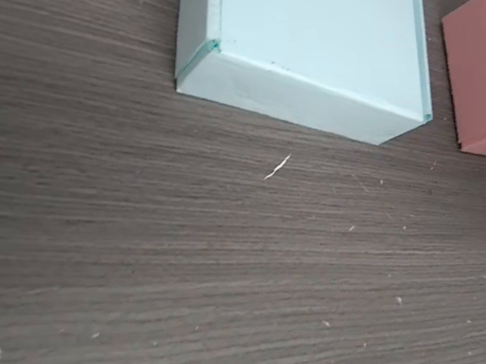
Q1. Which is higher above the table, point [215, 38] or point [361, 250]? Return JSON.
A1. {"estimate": "point [215, 38]"}

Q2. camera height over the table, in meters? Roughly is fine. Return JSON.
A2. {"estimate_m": 0.21}

